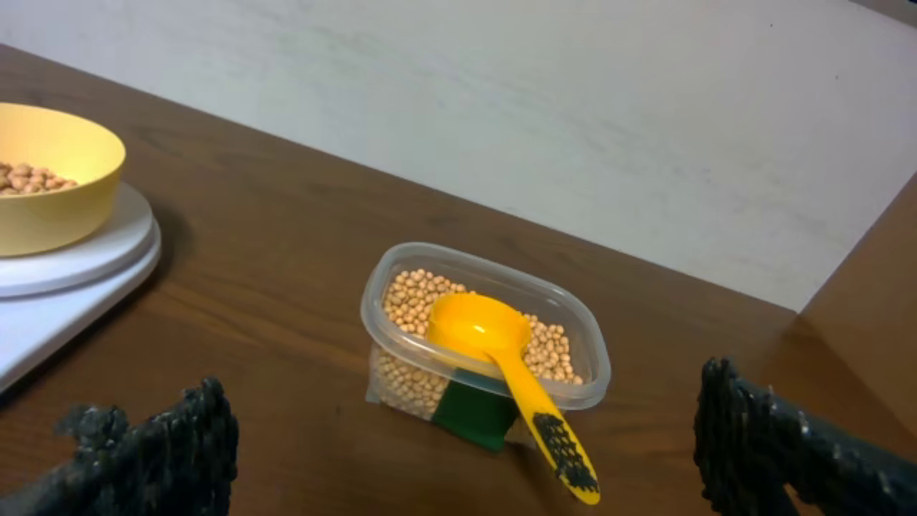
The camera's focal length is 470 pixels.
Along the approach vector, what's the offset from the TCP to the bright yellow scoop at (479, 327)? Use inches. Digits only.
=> 7.4
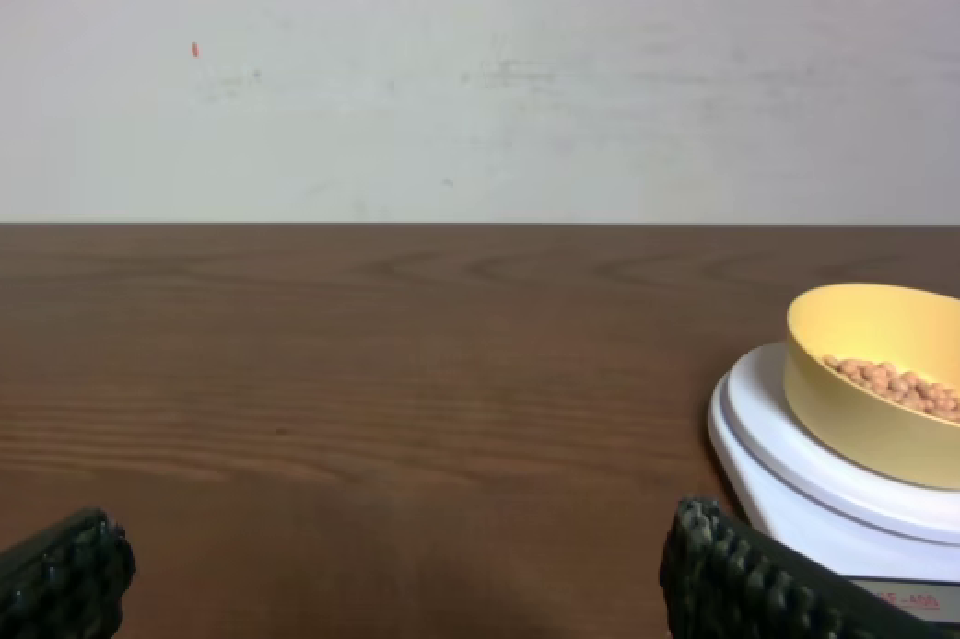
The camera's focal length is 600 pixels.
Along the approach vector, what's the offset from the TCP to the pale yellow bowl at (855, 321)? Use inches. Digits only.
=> 8.9
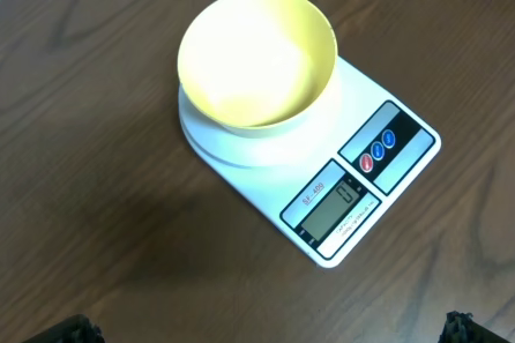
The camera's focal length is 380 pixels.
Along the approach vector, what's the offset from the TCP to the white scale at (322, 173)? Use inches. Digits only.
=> 8.9
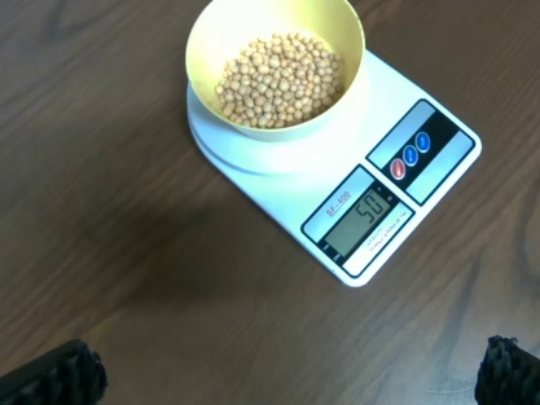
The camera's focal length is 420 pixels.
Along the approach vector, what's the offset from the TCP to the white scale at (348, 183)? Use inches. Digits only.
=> 8.8
